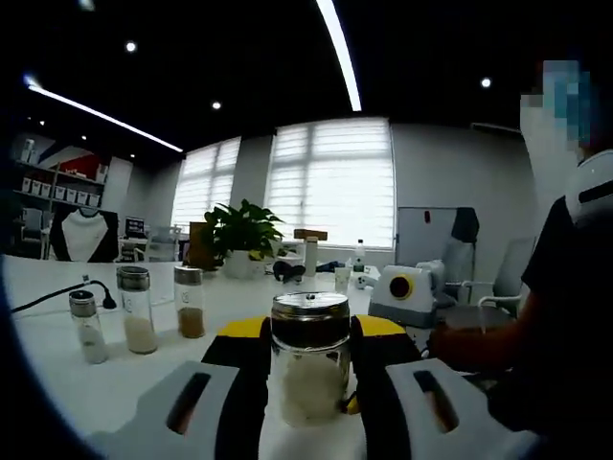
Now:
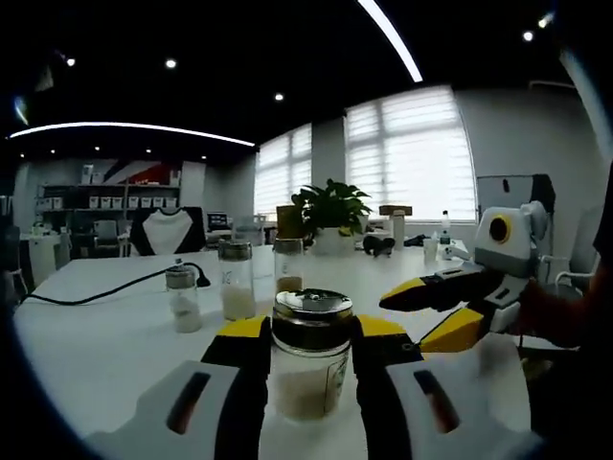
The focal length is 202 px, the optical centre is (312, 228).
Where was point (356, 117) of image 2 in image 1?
[286, 137]
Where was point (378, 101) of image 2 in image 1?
[312, 124]
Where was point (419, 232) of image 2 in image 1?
[332, 257]
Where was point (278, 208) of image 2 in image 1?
[191, 224]
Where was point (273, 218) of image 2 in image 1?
[189, 231]
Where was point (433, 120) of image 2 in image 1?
[362, 149]
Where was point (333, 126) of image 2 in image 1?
[262, 143]
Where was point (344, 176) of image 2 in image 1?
[263, 195]
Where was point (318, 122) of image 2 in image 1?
[248, 137]
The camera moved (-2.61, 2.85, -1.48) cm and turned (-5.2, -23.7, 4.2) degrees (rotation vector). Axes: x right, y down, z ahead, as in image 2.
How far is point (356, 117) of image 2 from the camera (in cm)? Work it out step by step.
Match in image 1: (286, 137)
Lens distortion: too large to triangulate
Depth by eye ≈ 259.6 cm
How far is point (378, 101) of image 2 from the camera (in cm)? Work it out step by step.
Match in image 1: (312, 124)
Lens distortion: too large to triangulate
Depth by eye ≈ 233.6 cm
